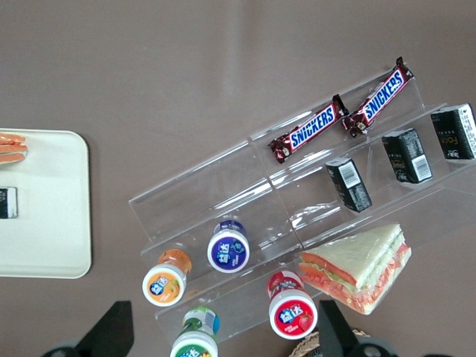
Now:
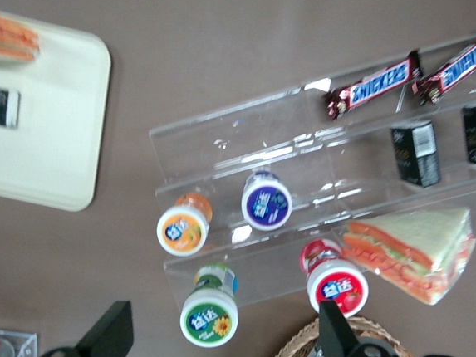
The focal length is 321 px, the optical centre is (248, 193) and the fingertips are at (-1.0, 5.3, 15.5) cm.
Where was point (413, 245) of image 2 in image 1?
[344, 268]
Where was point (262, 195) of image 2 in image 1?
[222, 245]
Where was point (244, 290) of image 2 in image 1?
[226, 325]
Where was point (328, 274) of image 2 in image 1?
[281, 303]
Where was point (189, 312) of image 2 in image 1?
[176, 354]
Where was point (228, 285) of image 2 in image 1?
[208, 324]
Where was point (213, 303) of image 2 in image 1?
[194, 343]
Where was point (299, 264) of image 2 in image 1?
[267, 295]
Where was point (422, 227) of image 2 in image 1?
[354, 250]
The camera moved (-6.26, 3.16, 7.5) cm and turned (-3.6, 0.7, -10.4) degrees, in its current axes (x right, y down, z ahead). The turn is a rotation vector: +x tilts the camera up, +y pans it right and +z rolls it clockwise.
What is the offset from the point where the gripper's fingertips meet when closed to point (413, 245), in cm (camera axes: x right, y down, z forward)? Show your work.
In image 1: (344, 268)
Lens distortion: small
Corrected for the turn = (344, 268) rotated by (3.6, -0.7, 10.4) degrees = (325, 262)
Parallax in x = 325 - 413 = -88 px
Pixels from centre = 325 - 248 = 77 px
Depth = (focal length × move right - pixels from centre × move ahead) / parallax = (321 × (-6.26) - 77 × 7.5) / (-88) = (-2009.46 - 577.5) / (-88) = -2586.96 / (-88) = 29.4 cm
Right of the camera = (x - centre x) × depth / focal length = (413 - 248) × 29.4 / 321 = 15.1 cm
Down from the camera = (y - centre y) × depth / focal length = (245 - 193) × 29.4 / 321 = 4.8 cm
Offset = (right, down, depth) - fingertips = (15.1, 4.8, 29.4) - (-1.0, 5.3, 15.5) = (16.1, -0.5, 13.9) cm
Between the fingers? no
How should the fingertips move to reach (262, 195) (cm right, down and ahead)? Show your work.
In image 1: (222, 245)
Lens distortion: small
Corrected for the turn = (222, 245) rotated by (3.6, -0.7, 10.4) degrees = (211, 219)
Parallax in x = 211 - 262 = -51 px
Pixels from centre = 211 - 248 = -37 px
Depth = (focal length × move right - pixels from centre × move ahead) / parallax = (321 × (-6.26) - (-37) × 7.5) / (-51) = (-2009.46 - (-277.5)) / (-51) = -1731.96 / (-51) = 34.0 cm
Right of the camera = (x - centre x) × depth / focal length = (262 - 248) × 34.0 / 321 = 1.5 cm
Down from the camera = (y - centre y) × depth / focal length = (195 - 193) × 34.0 / 321 = 0.2 cm
Offset = (right, down, depth) - fingertips = (1.5, 0.2, 34.0) - (-1.0, 5.3, 15.5) = (2.5, -5.1, 18.5) cm
Between the fingers? no
